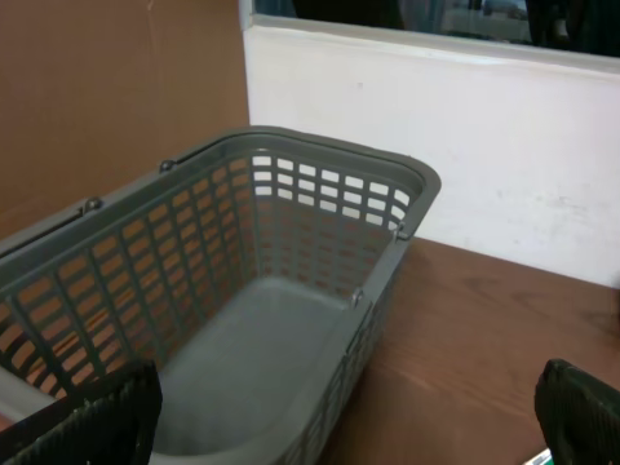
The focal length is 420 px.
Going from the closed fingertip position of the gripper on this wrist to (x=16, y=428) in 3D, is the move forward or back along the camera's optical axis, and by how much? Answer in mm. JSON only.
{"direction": "back", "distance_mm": 28}

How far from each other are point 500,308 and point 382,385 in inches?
10.34

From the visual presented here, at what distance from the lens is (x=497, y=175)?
721 mm

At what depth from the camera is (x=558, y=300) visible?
2.276 feet

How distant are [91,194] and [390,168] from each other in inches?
16.04

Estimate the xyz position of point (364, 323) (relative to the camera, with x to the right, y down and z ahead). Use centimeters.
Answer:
(4.2, 6.9, 31.5)

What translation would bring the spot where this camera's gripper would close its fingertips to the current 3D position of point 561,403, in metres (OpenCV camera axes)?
(0.044, 0.001, -0.015)

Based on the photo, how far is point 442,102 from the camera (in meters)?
0.708

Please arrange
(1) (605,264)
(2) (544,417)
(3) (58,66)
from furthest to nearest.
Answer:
(1) (605,264), (3) (58,66), (2) (544,417)

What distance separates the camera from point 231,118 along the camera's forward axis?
84.4 cm

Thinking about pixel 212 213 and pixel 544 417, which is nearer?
pixel 544 417

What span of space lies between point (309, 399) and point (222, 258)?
399 mm

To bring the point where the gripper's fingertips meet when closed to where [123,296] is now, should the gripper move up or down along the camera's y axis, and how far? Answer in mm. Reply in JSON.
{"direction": "down", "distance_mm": 37}

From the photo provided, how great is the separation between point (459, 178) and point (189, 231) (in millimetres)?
489

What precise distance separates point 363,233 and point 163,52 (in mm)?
408

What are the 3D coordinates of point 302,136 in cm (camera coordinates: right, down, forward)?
(-0.8, -12.9, 56.5)

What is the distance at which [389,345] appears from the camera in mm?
625

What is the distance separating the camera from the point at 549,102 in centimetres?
62.9

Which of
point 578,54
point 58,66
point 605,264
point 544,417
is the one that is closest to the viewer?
point 544,417

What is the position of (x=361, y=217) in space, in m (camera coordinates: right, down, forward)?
(0.070, -0.020, 0.565)

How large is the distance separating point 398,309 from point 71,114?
54.1 centimetres

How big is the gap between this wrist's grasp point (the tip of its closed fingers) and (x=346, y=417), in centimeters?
48.4

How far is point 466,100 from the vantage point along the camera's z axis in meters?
0.686

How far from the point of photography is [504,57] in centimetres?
63.3

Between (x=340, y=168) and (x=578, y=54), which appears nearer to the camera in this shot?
(x=340, y=168)

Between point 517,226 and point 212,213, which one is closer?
point 212,213

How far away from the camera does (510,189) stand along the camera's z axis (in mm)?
722
